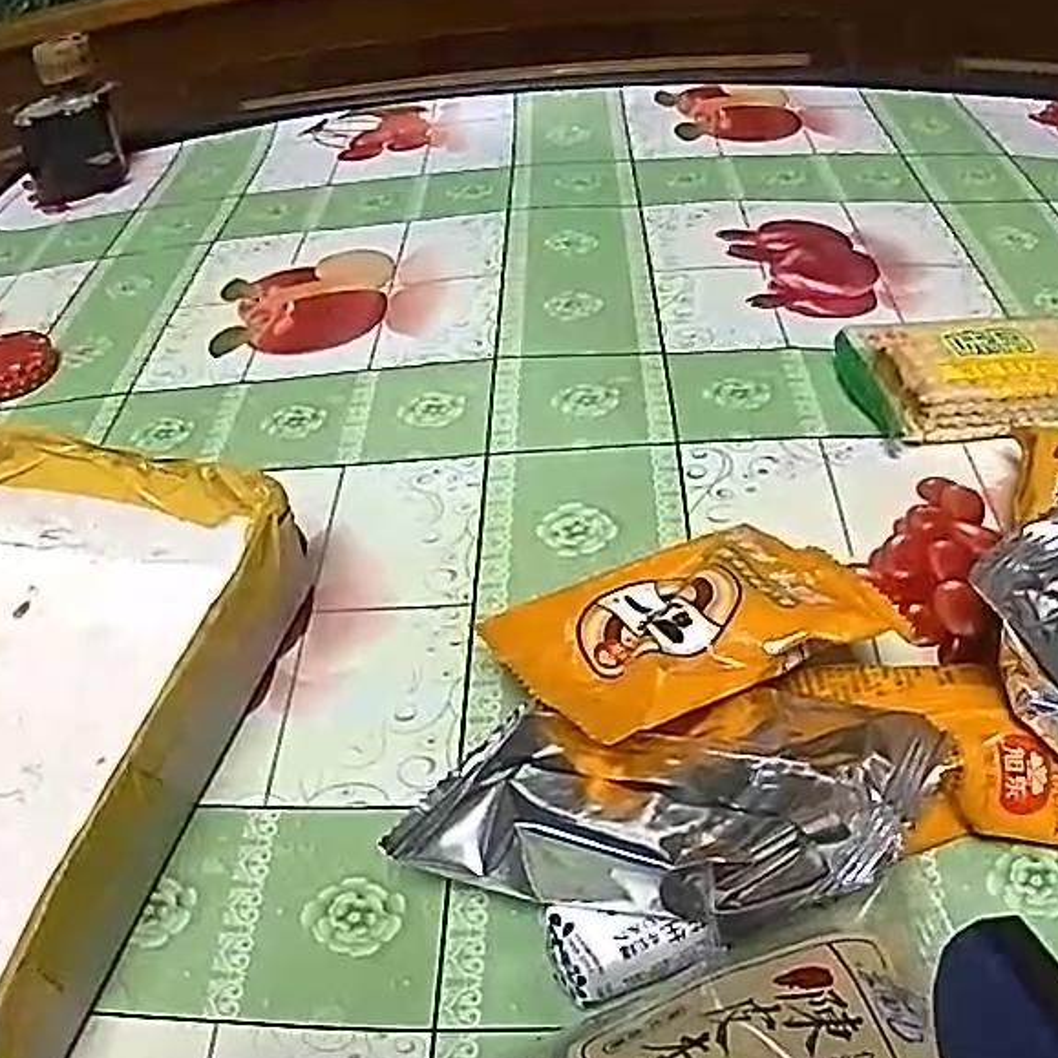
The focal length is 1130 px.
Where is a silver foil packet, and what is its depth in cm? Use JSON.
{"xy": [751, 826], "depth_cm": 20.9}
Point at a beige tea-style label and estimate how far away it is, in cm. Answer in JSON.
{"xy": [803, 1033], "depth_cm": 16.8}
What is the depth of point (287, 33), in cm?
116.6
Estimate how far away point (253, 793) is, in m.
0.271
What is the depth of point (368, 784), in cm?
26.9
